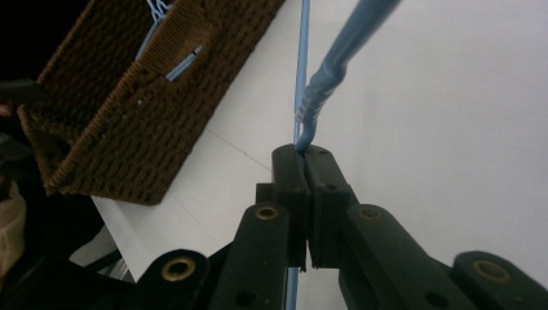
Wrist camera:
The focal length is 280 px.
How long would a straight line from the spot at column 508, row 109 to the spot at column 146, row 128 be? (in cm) Roughly is fine. -> about 32 cm
closer one? the spot at column 469, row 200 / the spot at column 217, row 147 -> the spot at column 469, row 200
Compute the norm of the vector from the spot at column 233, row 61 to the spot at column 153, row 293. (in cm) Roughly is fine. -> about 33 cm
depth of the spot at column 146, row 128
(in cm) Roughly is fine. -> about 31 cm
Where along the depth axis is the spot at column 233, row 61, counting from the camera? (in cm) Roughly is fine. -> about 35 cm
